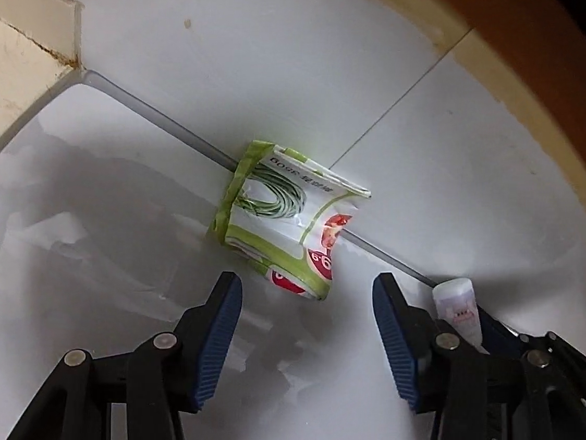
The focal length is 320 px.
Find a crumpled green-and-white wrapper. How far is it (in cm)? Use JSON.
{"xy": [286, 220], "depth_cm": 13.9}
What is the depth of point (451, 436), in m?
0.04
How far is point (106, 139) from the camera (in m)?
0.12
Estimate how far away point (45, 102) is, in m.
0.11
